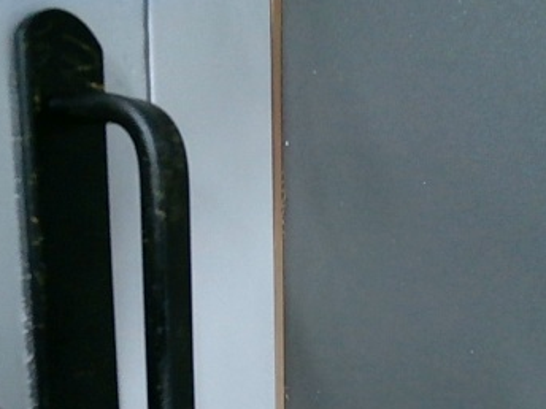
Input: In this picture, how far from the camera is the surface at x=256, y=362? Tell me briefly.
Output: I'd say 11.1in.
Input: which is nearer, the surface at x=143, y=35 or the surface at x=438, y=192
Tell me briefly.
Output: It looks like the surface at x=143, y=35 is nearer.
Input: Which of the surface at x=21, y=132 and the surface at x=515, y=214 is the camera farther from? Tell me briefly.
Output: It would be the surface at x=515, y=214.
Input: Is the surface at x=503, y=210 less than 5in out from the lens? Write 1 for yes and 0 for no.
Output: 0
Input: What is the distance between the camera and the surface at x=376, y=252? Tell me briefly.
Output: Its depth is about 11.6in.
